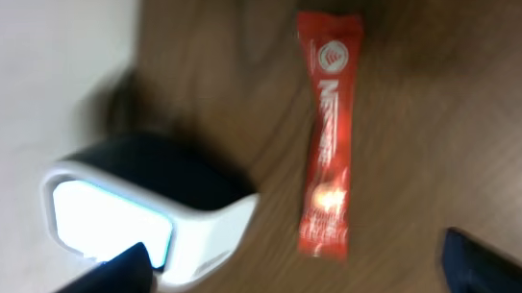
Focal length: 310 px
(1) To get the tool pointing straight at the red stick packet located at (331, 34), which way do I go and by how much?
Solution: right: 21 mm / up: 58 mm
(2) How far should the end effector advance along its axis to be level with the red stick packet located at (331, 34)?
Solution: 99 mm
